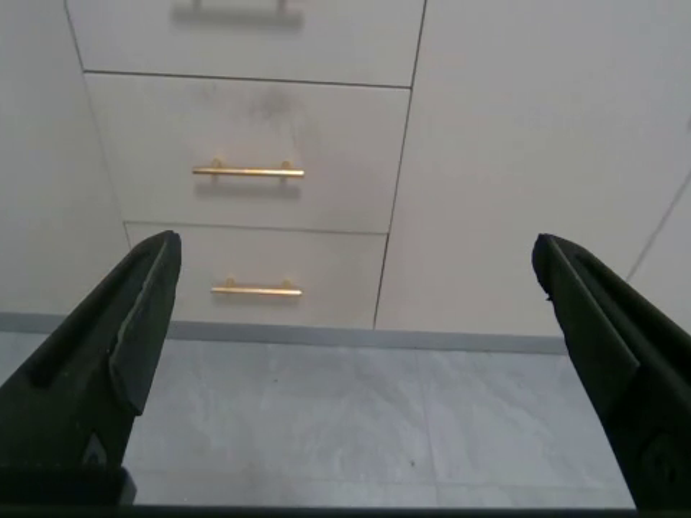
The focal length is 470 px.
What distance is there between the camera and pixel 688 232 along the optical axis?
2.467 ft

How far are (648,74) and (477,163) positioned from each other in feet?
0.72

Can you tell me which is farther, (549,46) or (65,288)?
(65,288)

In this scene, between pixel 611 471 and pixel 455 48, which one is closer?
pixel 455 48

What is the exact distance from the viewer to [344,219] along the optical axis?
0.70 metres

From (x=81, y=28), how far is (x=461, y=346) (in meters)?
0.82

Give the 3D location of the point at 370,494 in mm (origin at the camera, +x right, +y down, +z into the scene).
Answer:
(38, 372, 744)

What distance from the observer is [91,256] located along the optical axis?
75.3 cm

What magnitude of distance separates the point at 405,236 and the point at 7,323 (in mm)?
859

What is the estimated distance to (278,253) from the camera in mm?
746

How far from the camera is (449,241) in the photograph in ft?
2.42

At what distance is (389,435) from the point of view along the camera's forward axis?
0.81 metres

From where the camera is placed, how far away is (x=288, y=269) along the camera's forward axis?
0.77m

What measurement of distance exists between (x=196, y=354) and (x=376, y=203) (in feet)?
1.62

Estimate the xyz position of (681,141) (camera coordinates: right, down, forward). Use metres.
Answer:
(0.448, -0.157, 0.646)

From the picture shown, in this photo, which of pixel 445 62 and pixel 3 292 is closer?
pixel 445 62

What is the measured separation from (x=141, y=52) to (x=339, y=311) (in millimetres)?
501

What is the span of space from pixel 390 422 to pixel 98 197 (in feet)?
1.98

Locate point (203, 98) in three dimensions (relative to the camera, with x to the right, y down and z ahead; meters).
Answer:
(-0.179, -0.201, 0.580)

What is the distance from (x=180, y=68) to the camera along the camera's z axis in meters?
0.56

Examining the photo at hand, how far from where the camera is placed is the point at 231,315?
33.04 inches
